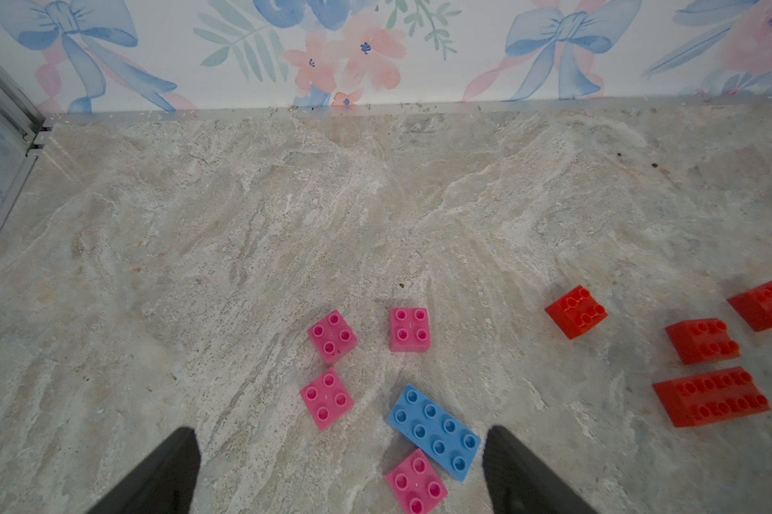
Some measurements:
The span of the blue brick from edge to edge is 3.1 cm.
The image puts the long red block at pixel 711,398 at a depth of 26.2 cm.
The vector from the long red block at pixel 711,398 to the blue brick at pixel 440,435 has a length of 22.0 cm.
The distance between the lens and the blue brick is 24.7 cm.
